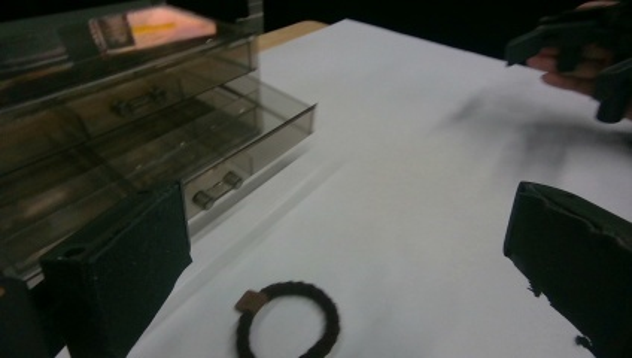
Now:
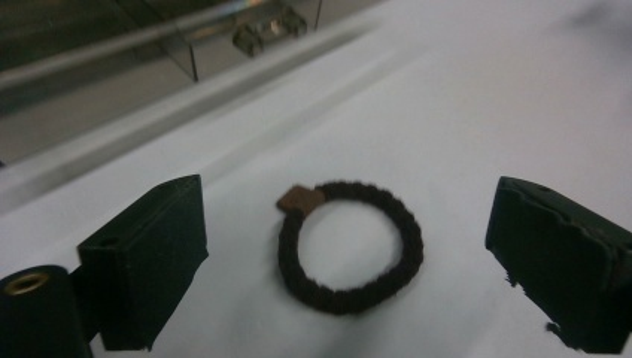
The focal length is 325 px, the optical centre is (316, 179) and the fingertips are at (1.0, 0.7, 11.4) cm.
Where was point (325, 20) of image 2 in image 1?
[259, 166]
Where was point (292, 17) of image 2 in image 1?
[233, 176]
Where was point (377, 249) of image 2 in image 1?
[309, 329]
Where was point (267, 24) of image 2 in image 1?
[215, 186]
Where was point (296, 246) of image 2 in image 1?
[248, 338]
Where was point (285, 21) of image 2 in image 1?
[227, 181]
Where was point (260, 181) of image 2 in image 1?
[222, 291]
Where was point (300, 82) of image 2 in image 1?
[248, 209]
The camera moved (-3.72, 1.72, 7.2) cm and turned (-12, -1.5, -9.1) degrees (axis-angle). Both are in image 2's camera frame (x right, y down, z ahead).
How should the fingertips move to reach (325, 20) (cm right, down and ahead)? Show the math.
Same point in image 1: (259, 166)
Lens distortion: small
Without the rotation = (259, 166) rotated by (12, 1.5, 9.1) degrees = (274, 88)
Disparity in y = 88 − 20 = 68 px
Pixels from centre = 88 − 179 = -91 px
Depth = (focal length × move down − pixels from centre × move ahead) / disparity = (325 × 1.72 − (-91) × 7.2) / 68 = (559 − (-655.2)) / 68 = 1214.2 / 68 = 17.9 cm
Right of the camera = (x − centre x) × depth / focal length = (325 − 316) × 17.9 / 325 = 0.5 cm
Down from the camera = (y − centre y) × depth / focal length = (20 − 179) × 17.9 / 325 = -8.8 cm
From the fingertips = (right, down, depth) − fingertips = (0.5, -8.8, 17.9) − (1.0, 0.7, 11.4) = (-0.5, -9.5, 6.5) cm
Would closing now pinch that exact spot? no
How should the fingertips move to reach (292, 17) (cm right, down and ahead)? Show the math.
Same point in image 1: (233, 176)
Lens distortion: small
Without the rotation = (233, 176) rotated by (12, 1.5, 9.1) degrees = (247, 94)
Disparity in y = 94 − 17 = 77 px
Pixels from centre = 94 − 179 = -85 px
Depth = (focal length × move down − pixels from centre × move ahead) / disparity = (325 × 1.72 − (-85) × 7.2) / 77 = (559 − (-612)) / 77 = 1171 / 77 = 15.2 cm
Right of the camera = (x − centre x) × depth / focal length = (292 − 316) × 15.2 / 325 = -1.1 cm
Down from the camera = (y − centre y) × depth / focal length = (17 − 179) × 15.2 / 325 = -7.6 cm
From the fingertips = (right, down, depth) − fingertips = (-1.1, -7.6, 15.2) − (1.0, 0.7, 11.4) = (-2.1, -8.3, 3.8) cm
Would closing now pinch that exact spot? no
